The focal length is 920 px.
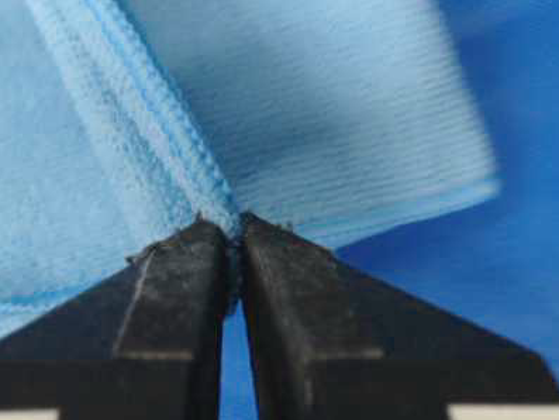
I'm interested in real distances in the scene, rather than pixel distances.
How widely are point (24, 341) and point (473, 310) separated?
0.157 metres

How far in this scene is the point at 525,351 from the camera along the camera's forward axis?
3.68 inches

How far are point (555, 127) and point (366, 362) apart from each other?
0.162 metres

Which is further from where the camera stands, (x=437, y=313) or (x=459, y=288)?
(x=459, y=288)

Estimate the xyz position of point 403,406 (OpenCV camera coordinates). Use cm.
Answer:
(1.1, 1.7, 8.1)

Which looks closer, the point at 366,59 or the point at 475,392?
the point at 475,392

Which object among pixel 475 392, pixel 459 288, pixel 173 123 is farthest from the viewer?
pixel 459 288

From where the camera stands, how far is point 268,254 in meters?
0.135

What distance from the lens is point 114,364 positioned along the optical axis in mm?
88

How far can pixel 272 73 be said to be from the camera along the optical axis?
7.24 inches

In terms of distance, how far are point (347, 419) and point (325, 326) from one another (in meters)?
0.020

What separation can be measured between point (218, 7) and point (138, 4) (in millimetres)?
16

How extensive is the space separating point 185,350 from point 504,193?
15.5 centimetres

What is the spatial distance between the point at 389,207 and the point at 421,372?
96 millimetres

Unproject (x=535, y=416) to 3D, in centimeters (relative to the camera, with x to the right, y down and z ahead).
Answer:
(2.2, 1.8, 8.0)

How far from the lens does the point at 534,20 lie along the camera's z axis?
0.239 meters

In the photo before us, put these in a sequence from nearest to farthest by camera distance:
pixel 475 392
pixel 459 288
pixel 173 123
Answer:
pixel 475 392
pixel 173 123
pixel 459 288

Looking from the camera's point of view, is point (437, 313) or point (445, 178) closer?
point (437, 313)

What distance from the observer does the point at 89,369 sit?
8.6 cm

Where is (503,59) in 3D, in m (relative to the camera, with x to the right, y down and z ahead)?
(0.057, -0.038, 0.237)

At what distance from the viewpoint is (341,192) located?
0.592ft

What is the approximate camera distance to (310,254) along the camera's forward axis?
13.4cm

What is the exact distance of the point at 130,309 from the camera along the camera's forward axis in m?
0.106
